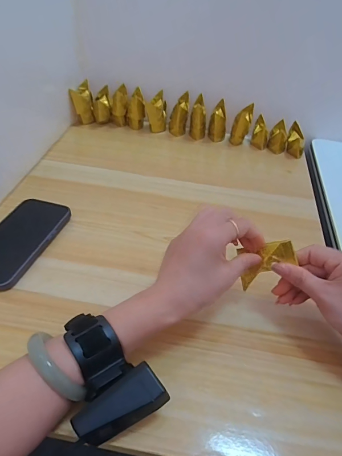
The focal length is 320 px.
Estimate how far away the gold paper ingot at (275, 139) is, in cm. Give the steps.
Endpoints: (282, 119), (276, 154)
Actual size ≈ 6.9 cm
Size in pixels = √((282 - 276)² + (154 - 119)²) = 36 px
Depth = focal length · actual size / size in pixels = 320 · 6.9 / 36 = 61.3 cm
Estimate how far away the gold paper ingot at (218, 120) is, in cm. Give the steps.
Endpoints: (220, 100), (219, 142)
Actual size ≈ 8.2 cm
Size in pixels = √((220 - 219)² + (142 - 100)²) = 42 px
Depth = focal length · actual size / size in pixels = 320 · 8.2 / 42 = 62.5 cm
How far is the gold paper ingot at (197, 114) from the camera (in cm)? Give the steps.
Endpoints: (199, 93), (196, 140)
Actual size ≈ 9.1 cm
Size in pixels = √((199 - 196)² + (140 - 93)²) = 47 px
Depth = focal length · actual size / size in pixels = 320 · 9.1 / 47 = 62.0 cm
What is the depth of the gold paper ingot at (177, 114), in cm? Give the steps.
Endpoints: (185, 92), (175, 136)
Actual size ≈ 8.9 cm
Size in pixels = √((185 - 175)² + (136 - 92)²) = 45 px
Depth = focal length · actual size / size in pixels = 320 · 8.9 / 45 = 63.3 cm
